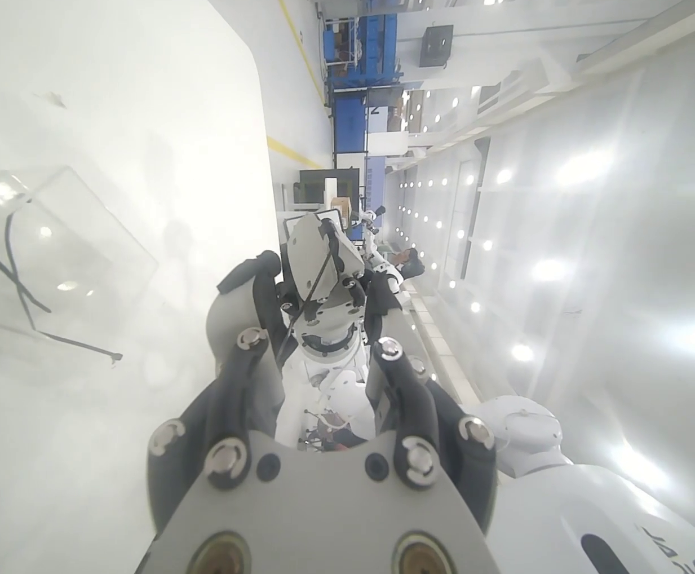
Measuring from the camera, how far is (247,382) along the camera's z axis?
0.08m

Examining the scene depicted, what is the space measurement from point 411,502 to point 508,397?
1.966 feet

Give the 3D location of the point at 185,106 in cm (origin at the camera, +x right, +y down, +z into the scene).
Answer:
(-21.0, -23.2, 30.8)

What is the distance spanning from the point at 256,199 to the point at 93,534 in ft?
1.72

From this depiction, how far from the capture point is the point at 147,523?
247 mm

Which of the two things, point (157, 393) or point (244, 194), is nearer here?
point (157, 393)

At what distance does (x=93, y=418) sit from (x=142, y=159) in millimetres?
248

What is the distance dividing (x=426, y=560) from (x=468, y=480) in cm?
2.2

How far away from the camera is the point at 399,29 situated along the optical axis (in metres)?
4.40

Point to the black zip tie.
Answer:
(314,287)

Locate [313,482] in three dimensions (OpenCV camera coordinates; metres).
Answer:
(-0.008, 0.045, 0.058)

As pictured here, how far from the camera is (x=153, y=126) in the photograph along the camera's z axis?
0.843 feet

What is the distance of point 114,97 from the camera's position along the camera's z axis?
21.5cm

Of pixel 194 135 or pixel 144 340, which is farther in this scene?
pixel 194 135

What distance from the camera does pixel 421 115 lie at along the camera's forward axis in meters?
6.17

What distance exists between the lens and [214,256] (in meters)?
0.38

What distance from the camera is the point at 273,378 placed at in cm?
9.2
